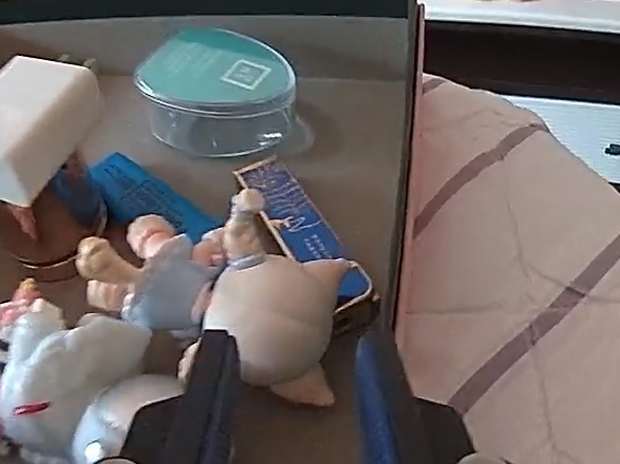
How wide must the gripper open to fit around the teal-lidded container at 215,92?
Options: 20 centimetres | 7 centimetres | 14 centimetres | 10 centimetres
7 centimetres
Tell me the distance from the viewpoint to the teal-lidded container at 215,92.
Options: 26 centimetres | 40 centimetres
26 centimetres
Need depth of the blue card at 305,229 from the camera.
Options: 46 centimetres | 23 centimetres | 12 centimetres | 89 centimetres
23 centimetres
